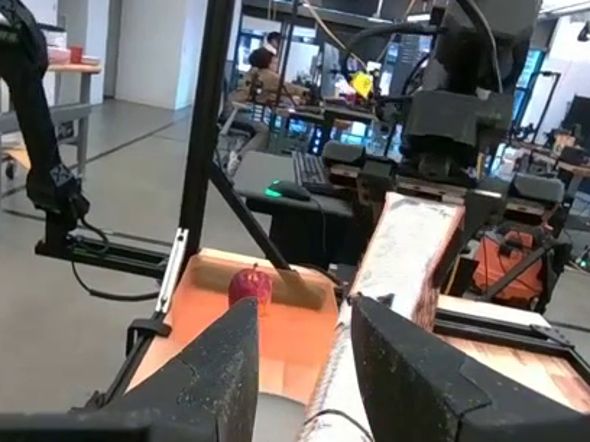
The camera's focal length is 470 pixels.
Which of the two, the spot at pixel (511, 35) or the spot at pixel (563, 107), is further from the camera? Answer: the spot at pixel (563, 107)
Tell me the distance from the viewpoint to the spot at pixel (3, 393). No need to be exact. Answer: 5 feet
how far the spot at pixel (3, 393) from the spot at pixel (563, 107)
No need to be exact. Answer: 18 feet
